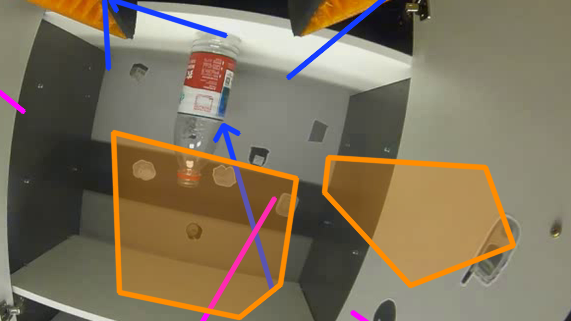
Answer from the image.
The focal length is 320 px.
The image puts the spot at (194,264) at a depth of 22.2 inches.
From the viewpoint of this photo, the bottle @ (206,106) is 14.4 inches away.
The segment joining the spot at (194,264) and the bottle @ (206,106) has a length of 14.7 inches.
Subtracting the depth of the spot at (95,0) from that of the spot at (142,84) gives 18.1 inches.
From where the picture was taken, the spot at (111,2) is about 3.9 inches away.
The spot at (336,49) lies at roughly 13.7 inches from the camera.
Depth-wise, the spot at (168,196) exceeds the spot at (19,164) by 10.4 inches.
